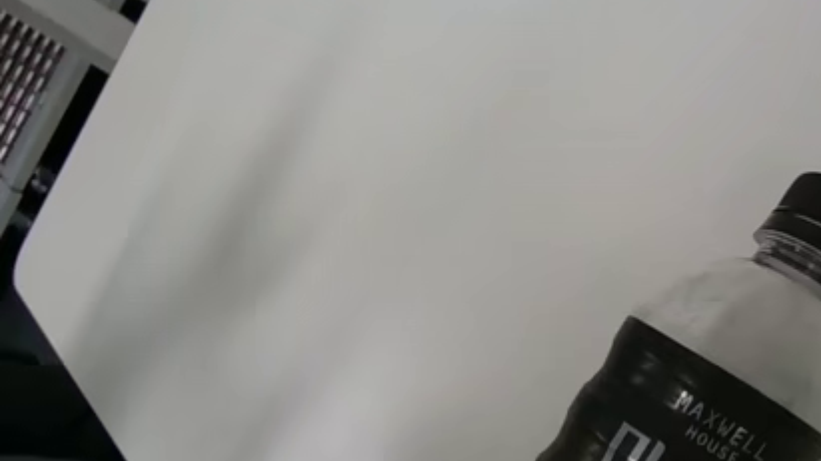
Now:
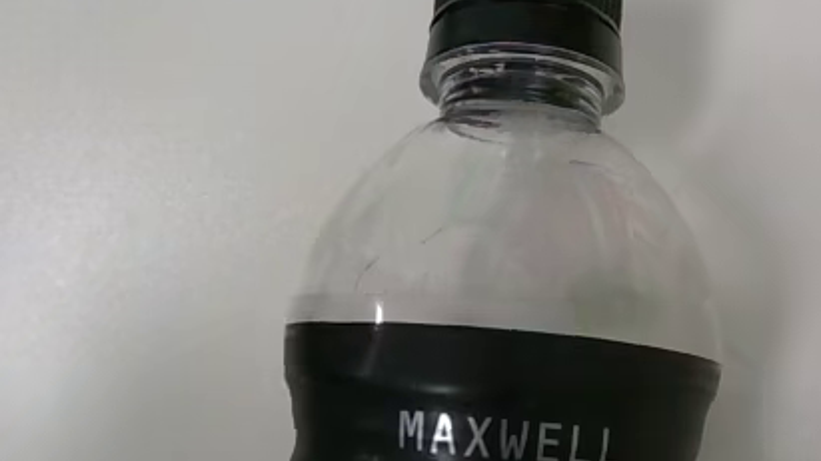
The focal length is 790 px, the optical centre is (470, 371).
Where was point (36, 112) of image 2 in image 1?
[392, 275]
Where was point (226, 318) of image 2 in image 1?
[496, 380]
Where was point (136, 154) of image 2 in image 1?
[448, 293]
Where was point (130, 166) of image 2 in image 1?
[445, 300]
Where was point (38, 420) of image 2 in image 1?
[380, 447]
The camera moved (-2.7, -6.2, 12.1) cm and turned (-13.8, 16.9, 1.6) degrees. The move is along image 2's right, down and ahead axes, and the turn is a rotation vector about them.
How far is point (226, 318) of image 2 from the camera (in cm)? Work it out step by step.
In image 1: (496, 380)
Lens distortion: small
Corrected for the turn = (496, 380) rotated by (13.8, -16.9, -1.6) degrees = (252, 185)
Disparity in y = 185 - 318 = -133 px
Pixels from centre = 185 - 371 = -186 px
Depth = (focal length × move down - pixels from centre × move ahead) / disparity = (790 × (-6.2) - (-186) × 12.1) / (-133) = (-4898 - (-2250.6)) / (-133) = -2647.4 / (-133) = 19.9 cm
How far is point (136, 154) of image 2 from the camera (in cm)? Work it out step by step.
In image 1: (448, 293)
Lens distortion: small
Corrected for the turn = (448, 293) rotated by (13.8, -16.9, -1.6) degrees = (191, 85)
Disparity in y = 85 - 154 = -69 px
Pixels from centre = 85 - 371 = -286 px
Depth = (focal length × move down - pixels from centre × move ahead) / disparity = (790 × (-6.2) - (-286) × 12.1) / (-69) = (-4898 - (-3460.6)) / (-69) = -1437.4 / (-69) = 20.8 cm
